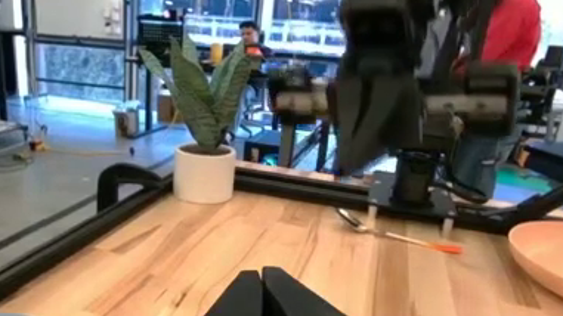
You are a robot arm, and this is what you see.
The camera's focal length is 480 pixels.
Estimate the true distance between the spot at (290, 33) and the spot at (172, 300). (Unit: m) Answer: ~3.80 meters
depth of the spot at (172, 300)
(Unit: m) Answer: ~0.44 meters
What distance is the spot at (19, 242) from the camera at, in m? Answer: ~2.05 meters
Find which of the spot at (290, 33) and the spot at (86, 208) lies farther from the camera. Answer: the spot at (290, 33)
